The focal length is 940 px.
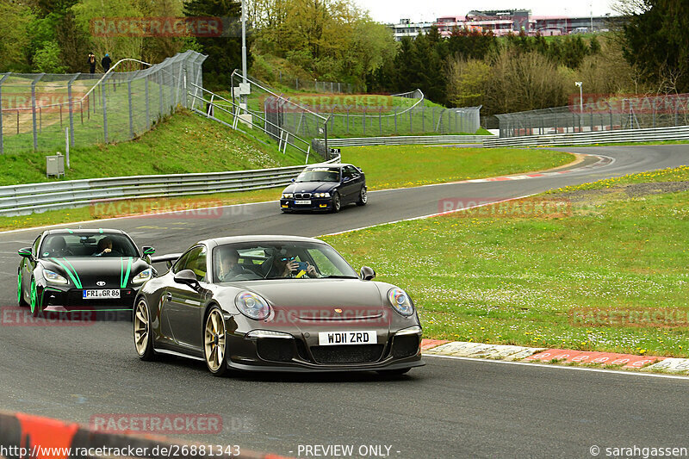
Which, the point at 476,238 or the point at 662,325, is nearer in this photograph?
the point at 662,325

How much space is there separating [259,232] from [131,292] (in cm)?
1160

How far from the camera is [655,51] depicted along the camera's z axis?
76750mm

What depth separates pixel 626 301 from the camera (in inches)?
587

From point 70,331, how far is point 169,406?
223 inches

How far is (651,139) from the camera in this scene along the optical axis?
66.1 meters

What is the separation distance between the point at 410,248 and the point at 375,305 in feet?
46.4

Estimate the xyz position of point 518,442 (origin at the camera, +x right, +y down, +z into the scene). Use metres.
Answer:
(1.10, 1.35, 5.96)

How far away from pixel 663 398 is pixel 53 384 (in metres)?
5.15

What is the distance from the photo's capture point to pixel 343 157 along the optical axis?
63.7m

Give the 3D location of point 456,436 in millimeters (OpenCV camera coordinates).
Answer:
(732, 1347, 6121)

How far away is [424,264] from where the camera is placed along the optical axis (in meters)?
20.1

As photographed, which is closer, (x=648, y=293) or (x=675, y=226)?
(x=648, y=293)

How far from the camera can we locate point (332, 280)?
917 cm

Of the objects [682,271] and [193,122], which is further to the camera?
[193,122]

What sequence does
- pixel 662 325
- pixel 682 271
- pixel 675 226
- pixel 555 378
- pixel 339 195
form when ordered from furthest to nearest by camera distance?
pixel 339 195
pixel 675 226
pixel 682 271
pixel 662 325
pixel 555 378

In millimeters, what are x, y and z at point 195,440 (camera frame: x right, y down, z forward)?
(-914, 1291, 5746)

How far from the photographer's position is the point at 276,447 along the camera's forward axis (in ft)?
18.8

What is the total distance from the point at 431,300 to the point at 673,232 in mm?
10319

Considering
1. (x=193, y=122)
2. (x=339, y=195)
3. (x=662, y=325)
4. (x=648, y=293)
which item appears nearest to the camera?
(x=662, y=325)

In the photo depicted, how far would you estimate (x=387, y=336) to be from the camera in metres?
8.39

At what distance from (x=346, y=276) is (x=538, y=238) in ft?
48.0

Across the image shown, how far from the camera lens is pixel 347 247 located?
75.5 ft
